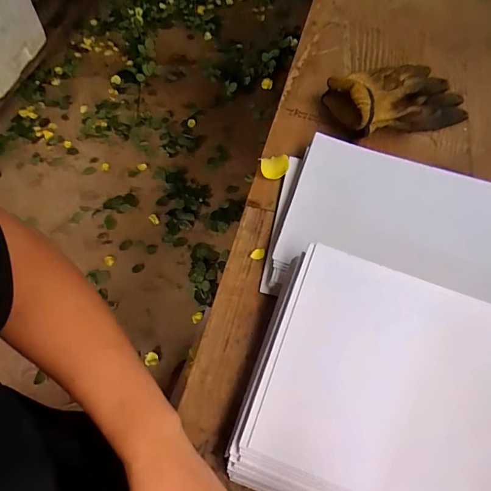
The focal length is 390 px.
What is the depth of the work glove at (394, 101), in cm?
58.3
